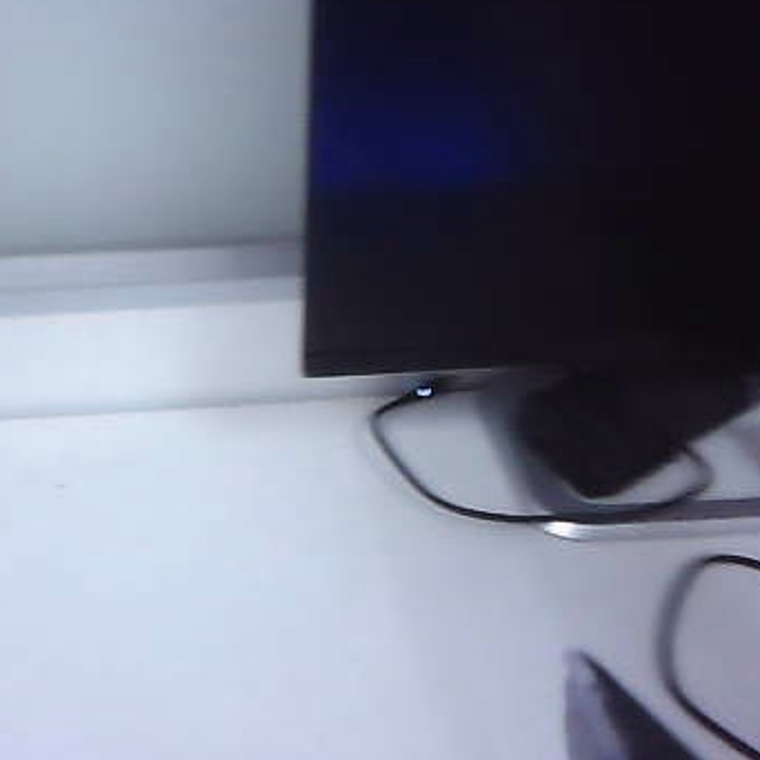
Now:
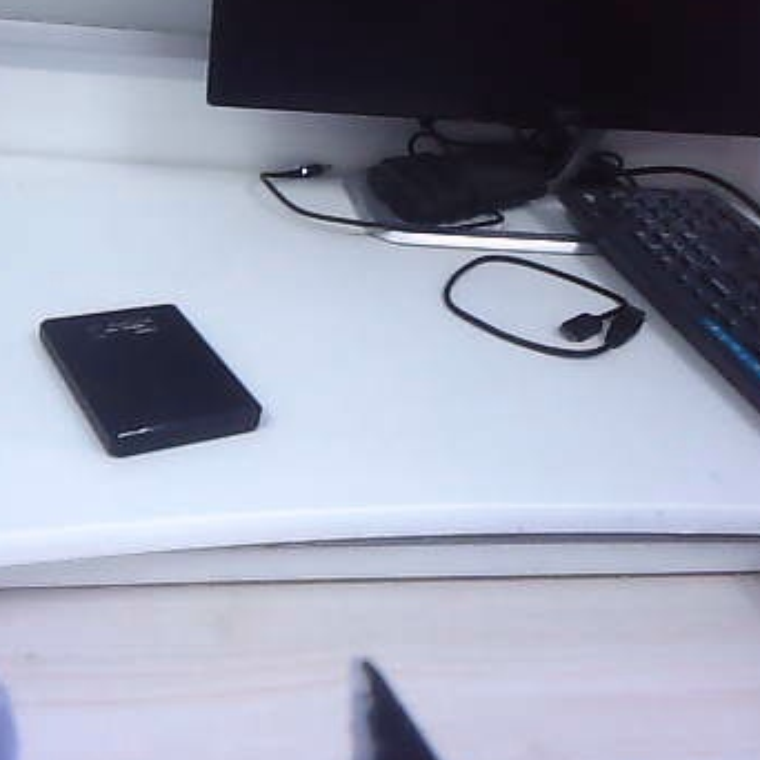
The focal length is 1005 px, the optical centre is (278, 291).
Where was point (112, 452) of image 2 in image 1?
out of view
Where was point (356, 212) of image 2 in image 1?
[509, 486]
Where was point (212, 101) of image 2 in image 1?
[310, 368]
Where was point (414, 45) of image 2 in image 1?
[582, 278]
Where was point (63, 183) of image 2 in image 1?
[117, 470]
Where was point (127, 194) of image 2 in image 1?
[202, 481]
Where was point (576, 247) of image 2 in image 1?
out of view
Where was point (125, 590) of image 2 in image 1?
out of view
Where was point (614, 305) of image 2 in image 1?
out of view
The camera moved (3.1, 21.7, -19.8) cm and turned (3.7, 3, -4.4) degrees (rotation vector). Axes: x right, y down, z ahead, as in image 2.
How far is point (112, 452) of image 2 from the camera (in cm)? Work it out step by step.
In image 1: out of view, so can't triangulate
Depth by eye: about 47.4 cm
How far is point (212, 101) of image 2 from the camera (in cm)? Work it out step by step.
In image 1: (310, 368)
Lens distortion: small
Without the rotation = (310, 368) rotated by (-3.7, -3, 4.4) degrees = (249, 434)
Disparity in y = 434 - 101 = 333 px
Pixels from centre = 434 - 291 = 143 px
Depth = (focal length * move down - pixels from centre * move ahead) / disparity = (1005 * 21.7 - 143 * (-19.8)) / 333 = (21808.5 - (-2831.4)) / 333 = 24639.9 / 333 = 74.0 cm
